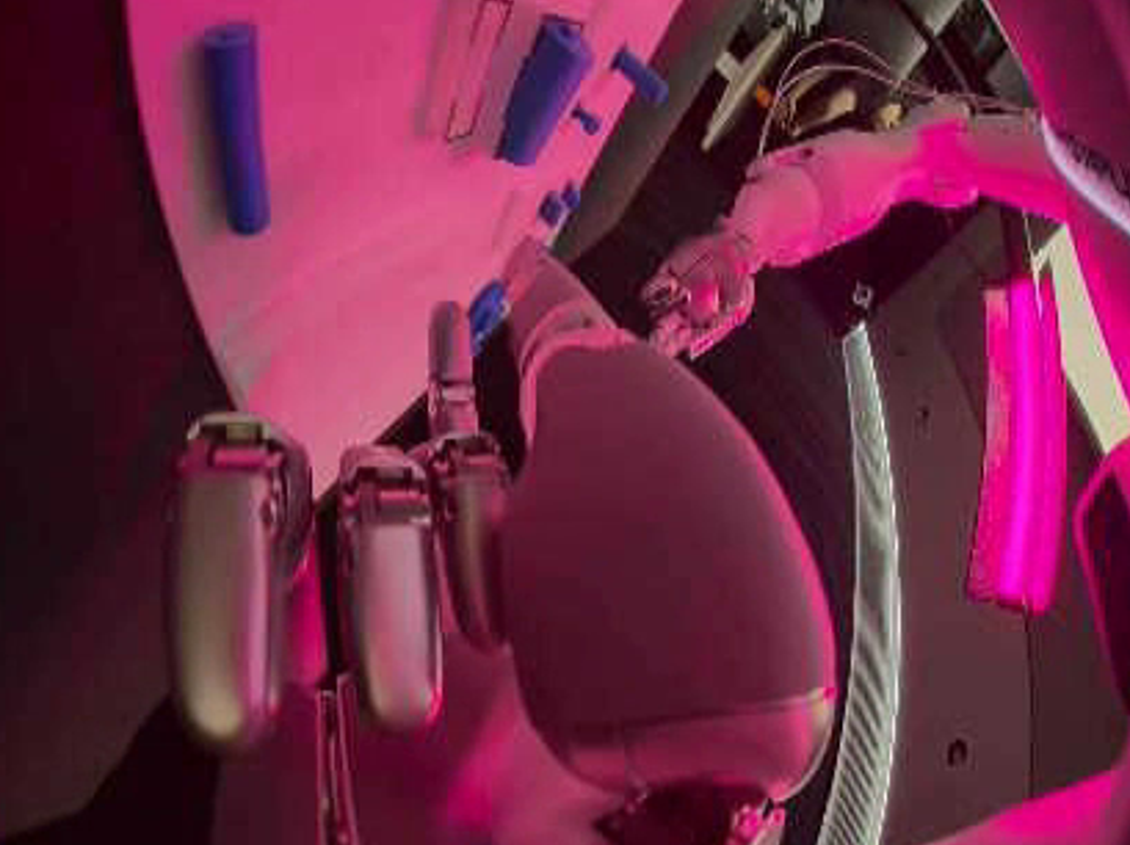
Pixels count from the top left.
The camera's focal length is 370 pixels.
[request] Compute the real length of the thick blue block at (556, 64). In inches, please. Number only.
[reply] 2.4
